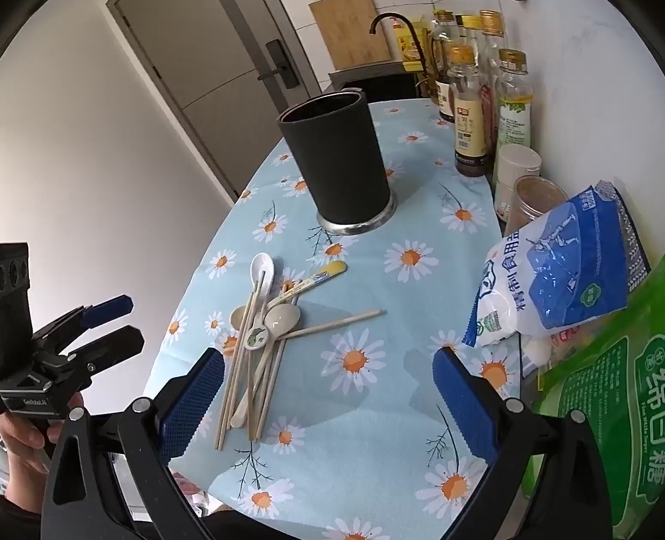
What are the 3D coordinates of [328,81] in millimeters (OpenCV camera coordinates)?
(-13, -887, 1009)

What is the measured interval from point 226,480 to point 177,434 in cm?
22.2

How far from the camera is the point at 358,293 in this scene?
29.4 cm

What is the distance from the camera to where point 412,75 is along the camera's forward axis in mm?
828

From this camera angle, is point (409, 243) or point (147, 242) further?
point (147, 242)

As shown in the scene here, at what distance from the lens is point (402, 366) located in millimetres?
229

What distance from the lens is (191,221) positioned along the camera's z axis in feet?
5.017

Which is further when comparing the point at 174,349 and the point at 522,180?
the point at 174,349

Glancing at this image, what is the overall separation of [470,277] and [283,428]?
0.250 meters

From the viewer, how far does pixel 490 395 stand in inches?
2.80

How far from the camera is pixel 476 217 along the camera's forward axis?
30.1 centimetres

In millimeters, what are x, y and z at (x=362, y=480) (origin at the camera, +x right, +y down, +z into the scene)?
(27, 181, 174)

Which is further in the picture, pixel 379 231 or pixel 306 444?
pixel 379 231

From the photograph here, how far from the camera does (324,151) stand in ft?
0.869

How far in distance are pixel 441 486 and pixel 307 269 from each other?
0.289 metres

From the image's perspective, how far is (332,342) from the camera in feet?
0.879

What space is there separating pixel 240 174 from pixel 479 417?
72.21 inches
